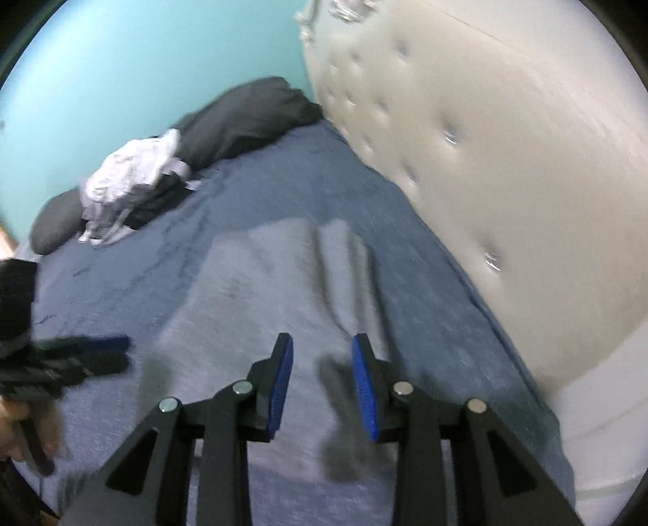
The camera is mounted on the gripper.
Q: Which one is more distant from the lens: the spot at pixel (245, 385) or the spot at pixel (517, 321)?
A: the spot at pixel (517, 321)
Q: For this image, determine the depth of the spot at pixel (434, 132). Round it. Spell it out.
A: twenty-four centimetres
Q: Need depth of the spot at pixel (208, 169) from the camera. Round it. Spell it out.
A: seventy-eight centimetres
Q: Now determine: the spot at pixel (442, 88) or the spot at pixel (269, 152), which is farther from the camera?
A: the spot at pixel (269, 152)
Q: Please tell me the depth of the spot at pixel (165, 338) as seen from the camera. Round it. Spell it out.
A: twenty-two centimetres
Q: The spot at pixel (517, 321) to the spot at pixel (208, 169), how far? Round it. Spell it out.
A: ninety-five centimetres
